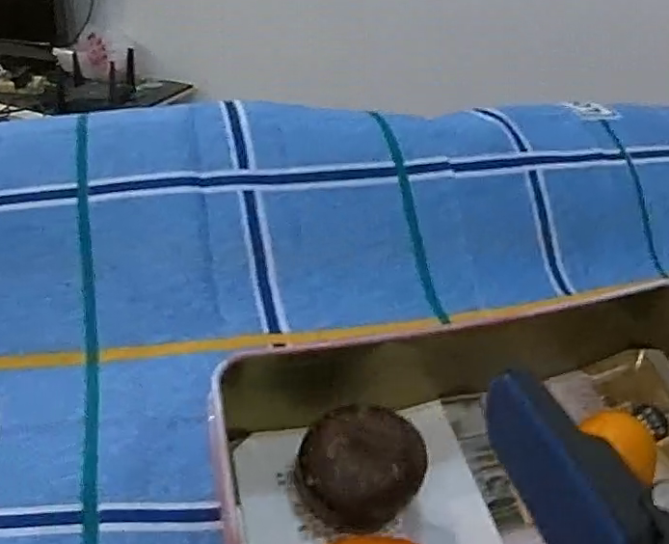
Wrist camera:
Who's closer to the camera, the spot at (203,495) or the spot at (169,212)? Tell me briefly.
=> the spot at (203,495)
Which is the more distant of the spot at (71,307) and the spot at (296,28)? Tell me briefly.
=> It's the spot at (296,28).
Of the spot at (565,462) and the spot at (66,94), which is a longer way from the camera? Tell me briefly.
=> The spot at (66,94) is more distant.
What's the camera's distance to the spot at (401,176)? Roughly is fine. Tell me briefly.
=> Depth: 29 centimeters.
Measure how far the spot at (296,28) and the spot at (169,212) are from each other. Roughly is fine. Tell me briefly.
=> Best guess: 118 centimeters.
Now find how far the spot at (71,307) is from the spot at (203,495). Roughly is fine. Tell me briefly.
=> Best guess: 11 centimeters.
